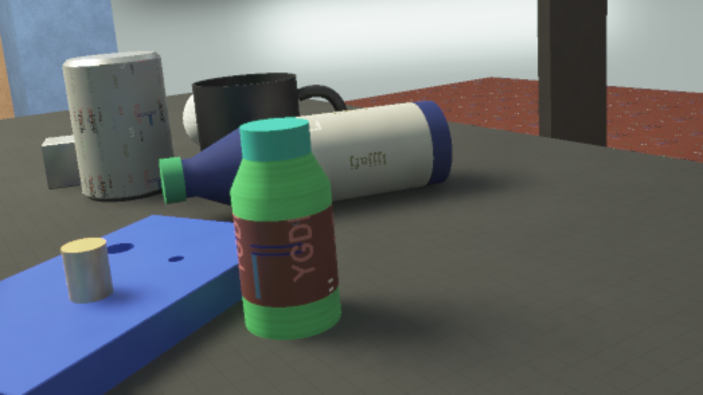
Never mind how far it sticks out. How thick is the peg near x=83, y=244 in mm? 19 millimeters
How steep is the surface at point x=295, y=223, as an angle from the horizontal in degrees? 89°
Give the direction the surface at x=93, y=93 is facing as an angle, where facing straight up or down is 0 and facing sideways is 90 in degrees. 90°
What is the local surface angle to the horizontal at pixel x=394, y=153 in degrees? 85°
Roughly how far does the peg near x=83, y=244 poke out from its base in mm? 24 millimeters
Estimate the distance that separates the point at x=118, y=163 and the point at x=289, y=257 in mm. 286 millimeters
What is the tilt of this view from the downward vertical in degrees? 74°
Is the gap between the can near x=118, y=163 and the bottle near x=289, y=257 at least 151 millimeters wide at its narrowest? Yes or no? yes
